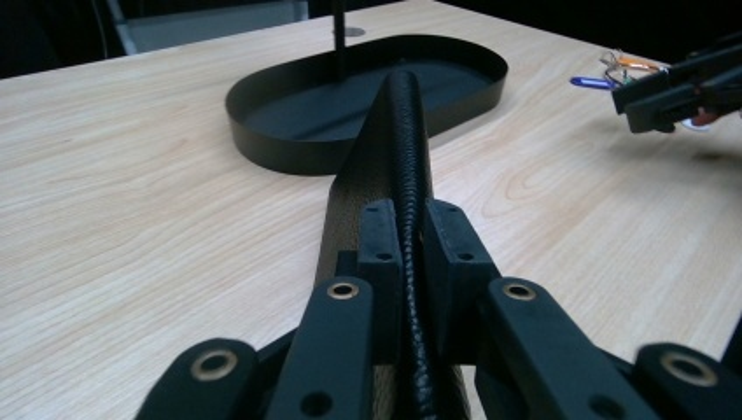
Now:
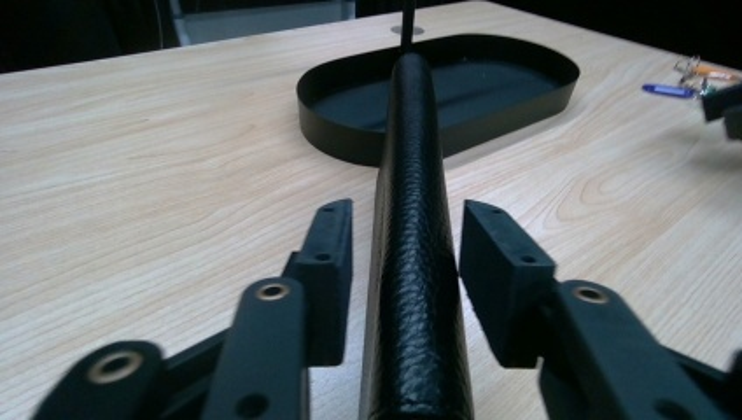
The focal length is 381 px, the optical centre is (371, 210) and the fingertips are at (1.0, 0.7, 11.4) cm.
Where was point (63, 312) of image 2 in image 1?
out of view
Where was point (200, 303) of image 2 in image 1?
[120, 331]
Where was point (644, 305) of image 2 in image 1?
[557, 293]
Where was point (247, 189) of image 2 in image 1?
[175, 208]
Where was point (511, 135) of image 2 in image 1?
[444, 135]
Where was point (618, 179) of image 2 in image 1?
[542, 172]
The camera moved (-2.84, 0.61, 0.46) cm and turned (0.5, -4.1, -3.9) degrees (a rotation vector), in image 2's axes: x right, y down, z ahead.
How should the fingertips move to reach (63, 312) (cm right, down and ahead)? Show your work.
Match in image 1: out of view, so can't triangulate
Depth by eye ≈ 18.3 cm
Right of the camera = (x − centre x) × depth ÷ focal length = (63 − 371) × 18.3 ÷ 381 = -14.8 cm
Down from the camera = (y − centre y) × depth ÷ focal length = (312 − 210) × 18.3 ÷ 381 = 4.9 cm
Offset = (right, down, depth) − fingertips = (-14.8, 4.9, 18.3) − (1.0, 0.7, 11.4) = (-15.8, 4.2, 6.9) cm
Between the fingers? no
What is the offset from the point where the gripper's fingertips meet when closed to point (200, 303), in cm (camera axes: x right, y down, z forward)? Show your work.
Match in image 1: (120, 331)
Lens distortion: small
Without the rotation = (120, 331) rotated by (-0.5, 4.1, 3.9) degrees = (150, 314)
Parallax in x = 150 − 200 = -50 px
Pixels from centre = 150 − 371 = -221 px
Depth = (focal length × move right − pixels from centre × move ahead) ÷ parallax = (381 × (-2.84) − (-221) × 0.46) ÷ (-50) = (-1082.04 − (-101.66)) ÷ (-50) = -980.38 ÷ (-50) = 19.6 cm
Right of the camera = (x − centre x) × depth ÷ focal length = (200 − 371) × 19.6 ÷ 381 = -8.8 cm
Down from the camera = (y − centre y) × depth ÷ focal length = (303 − 210) × 19.6 ÷ 381 = 4.8 cm
Offset = (right, down, depth) − fingertips = (-8.8, 4.8, 19.6) − (1.0, 0.7, 11.4) = (-9.8, 4.1, 8.2) cm
Between the fingers? no
